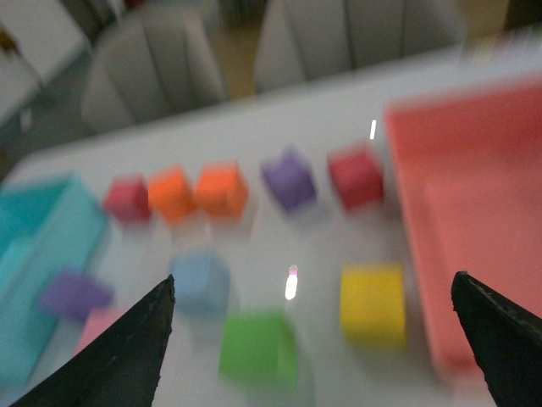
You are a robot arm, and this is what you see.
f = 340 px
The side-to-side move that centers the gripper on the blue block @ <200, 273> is nine centimetres left.
